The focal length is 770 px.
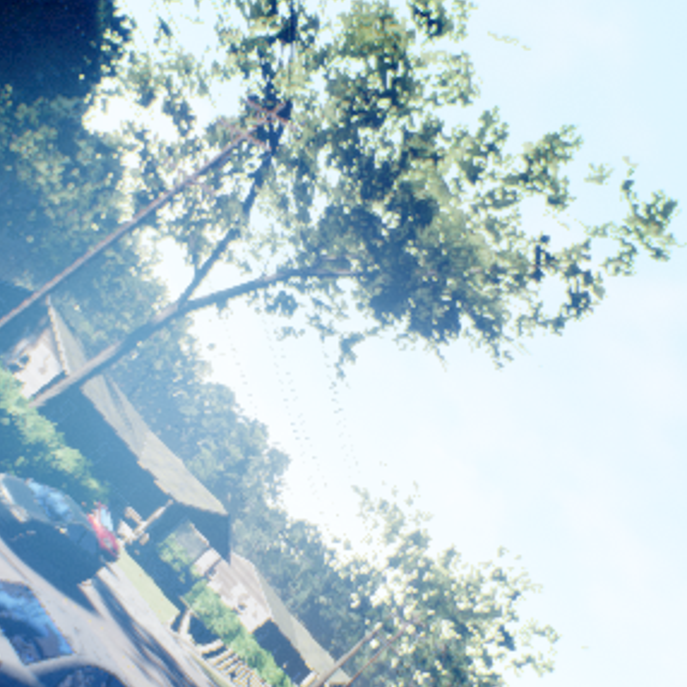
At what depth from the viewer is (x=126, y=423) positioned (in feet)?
164

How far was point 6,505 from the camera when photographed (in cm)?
1793

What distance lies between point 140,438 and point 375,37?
119 ft

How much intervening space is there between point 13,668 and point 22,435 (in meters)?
16.4

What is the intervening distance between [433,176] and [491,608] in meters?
49.4

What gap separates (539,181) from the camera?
24661 mm

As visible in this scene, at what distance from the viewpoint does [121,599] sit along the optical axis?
2749 centimetres

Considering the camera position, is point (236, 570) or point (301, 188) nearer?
point (301, 188)

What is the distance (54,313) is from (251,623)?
129ft

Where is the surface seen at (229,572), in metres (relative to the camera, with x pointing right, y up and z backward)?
(-11.48, -23.17, -73.94)

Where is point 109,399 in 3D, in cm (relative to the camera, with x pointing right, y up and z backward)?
(-1525, -385, -4845)

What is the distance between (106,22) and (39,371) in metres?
23.8

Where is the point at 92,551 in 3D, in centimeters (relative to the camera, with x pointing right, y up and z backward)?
(-718, -599, -2084)

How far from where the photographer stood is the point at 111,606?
2456 cm

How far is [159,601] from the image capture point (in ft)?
134

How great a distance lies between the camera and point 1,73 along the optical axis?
53.7 metres

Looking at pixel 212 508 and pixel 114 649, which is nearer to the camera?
pixel 114 649

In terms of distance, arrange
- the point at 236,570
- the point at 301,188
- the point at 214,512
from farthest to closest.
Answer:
the point at 236,570, the point at 214,512, the point at 301,188

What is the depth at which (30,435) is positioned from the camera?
74.0 ft

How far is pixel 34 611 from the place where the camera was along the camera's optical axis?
865 cm

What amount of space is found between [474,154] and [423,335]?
9620 millimetres

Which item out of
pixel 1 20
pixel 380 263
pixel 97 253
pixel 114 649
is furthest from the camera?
pixel 1 20

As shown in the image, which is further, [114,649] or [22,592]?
[114,649]
